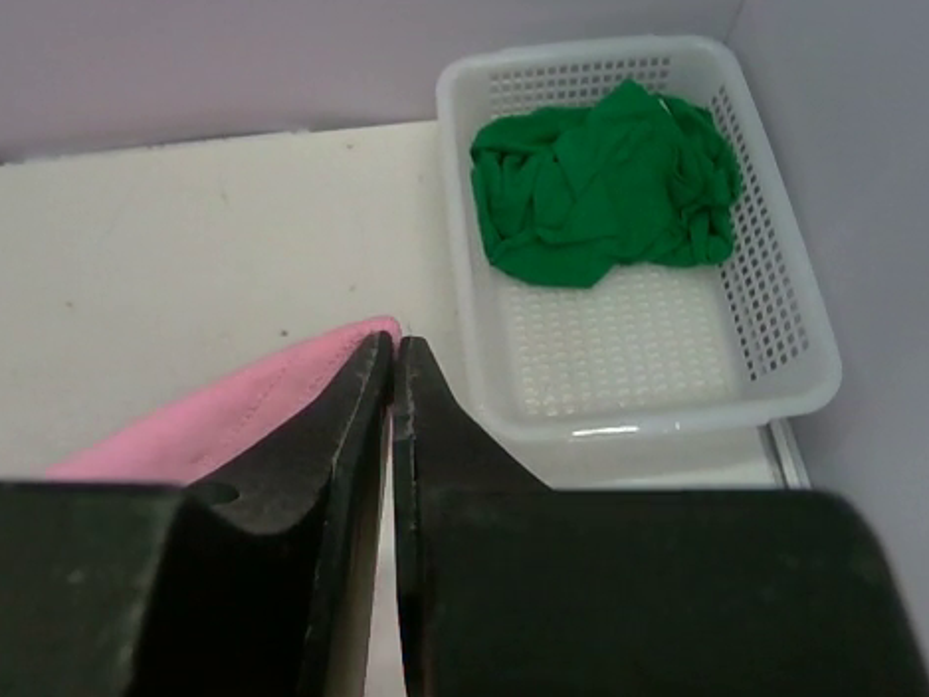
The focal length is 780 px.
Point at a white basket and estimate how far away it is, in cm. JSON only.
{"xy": [710, 347], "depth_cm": 66.0}
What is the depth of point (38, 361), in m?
0.696
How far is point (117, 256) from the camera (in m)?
0.740
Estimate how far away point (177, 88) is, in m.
0.730
